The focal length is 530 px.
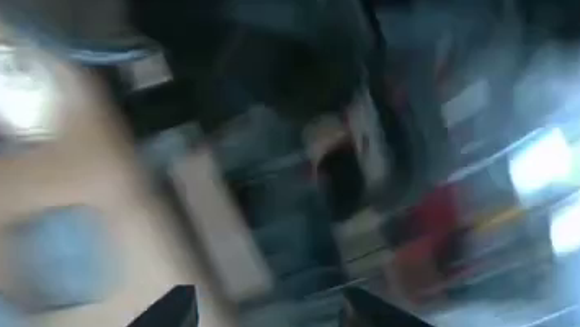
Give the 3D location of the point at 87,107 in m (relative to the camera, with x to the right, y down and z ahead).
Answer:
(-0.229, -0.064, 0.578)

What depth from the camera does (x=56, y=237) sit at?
1.341 ft

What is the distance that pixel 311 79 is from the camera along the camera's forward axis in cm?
20.0

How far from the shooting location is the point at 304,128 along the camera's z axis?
20.8 cm

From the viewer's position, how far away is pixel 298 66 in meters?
0.200

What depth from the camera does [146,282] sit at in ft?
1.960

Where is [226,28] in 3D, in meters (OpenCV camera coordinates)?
(-0.024, -0.048, 0.195)

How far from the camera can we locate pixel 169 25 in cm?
19.2

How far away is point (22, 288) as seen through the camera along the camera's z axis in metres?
0.383

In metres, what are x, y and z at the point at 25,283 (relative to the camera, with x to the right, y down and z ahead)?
(-0.208, 0.093, 0.383)

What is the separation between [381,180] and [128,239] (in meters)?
0.454

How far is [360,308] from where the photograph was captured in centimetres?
9.4

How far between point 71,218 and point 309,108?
1.029 feet

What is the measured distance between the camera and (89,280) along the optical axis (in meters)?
0.432

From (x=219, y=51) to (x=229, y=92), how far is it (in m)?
0.015

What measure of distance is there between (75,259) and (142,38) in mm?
295
